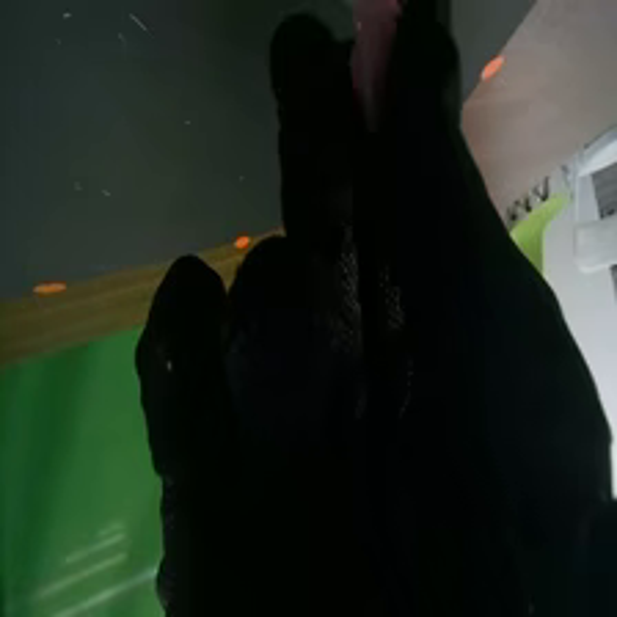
Q1. Determine the distance from the surface at x=538, y=169 to the surface at x=579, y=202.
A: 2218 millimeters
B: 1125 millimeters
C: 4374 millimeters
D: 571 millimeters
A1. A

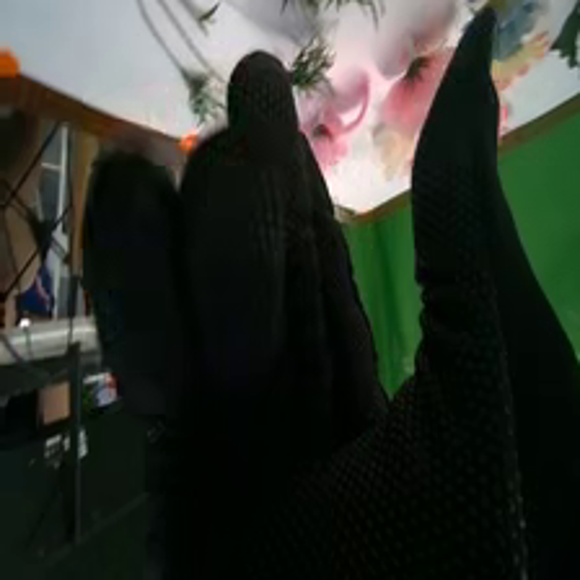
Q2. Determine the distance from the surface at x=91, y=81 to the surface at x=60, y=94.
A2. 19 millimeters

